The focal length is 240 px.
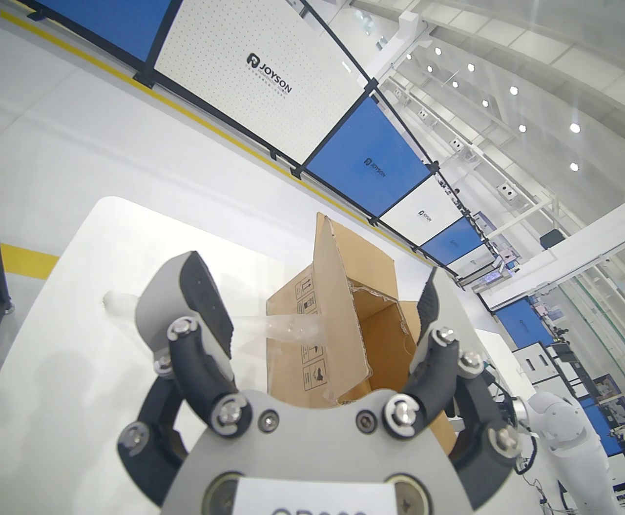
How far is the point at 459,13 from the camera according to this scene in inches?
177.63

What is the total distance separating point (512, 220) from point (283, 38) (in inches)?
242.88

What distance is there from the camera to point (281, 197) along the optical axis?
208.5 cm

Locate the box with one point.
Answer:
[342,330]

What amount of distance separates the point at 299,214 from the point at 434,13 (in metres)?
6.380

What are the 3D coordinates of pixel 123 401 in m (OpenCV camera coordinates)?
(-0.243, 0.178, 0.272)

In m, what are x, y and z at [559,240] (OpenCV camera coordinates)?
(4.929, -0.342, 4.483)

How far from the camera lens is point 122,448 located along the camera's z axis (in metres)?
0.062

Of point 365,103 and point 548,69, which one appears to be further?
point 548,69

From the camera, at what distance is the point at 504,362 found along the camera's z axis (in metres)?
1.531

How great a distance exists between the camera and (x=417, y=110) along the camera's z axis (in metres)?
5.770

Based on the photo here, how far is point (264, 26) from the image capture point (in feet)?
5.109

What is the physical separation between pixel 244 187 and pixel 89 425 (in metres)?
1.751

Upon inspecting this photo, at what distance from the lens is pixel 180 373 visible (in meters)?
0.070

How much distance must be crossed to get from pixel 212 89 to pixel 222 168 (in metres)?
0.686

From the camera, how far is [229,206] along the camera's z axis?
1.555 meters

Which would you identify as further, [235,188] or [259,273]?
[235,188]

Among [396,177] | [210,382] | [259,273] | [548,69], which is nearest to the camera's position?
[210,382]
